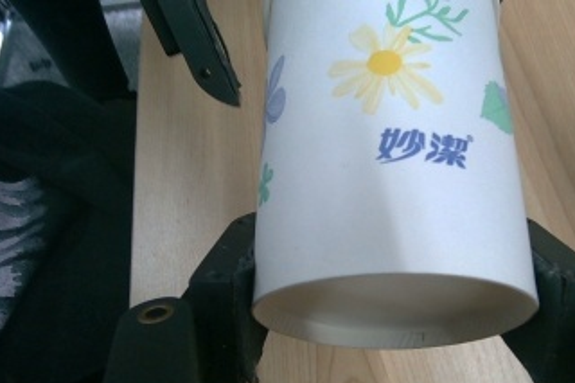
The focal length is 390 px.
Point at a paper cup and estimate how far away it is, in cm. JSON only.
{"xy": [394, 258], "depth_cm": 5.9}
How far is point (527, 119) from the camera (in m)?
0.220
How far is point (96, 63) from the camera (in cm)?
43.7
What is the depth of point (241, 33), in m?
0.246
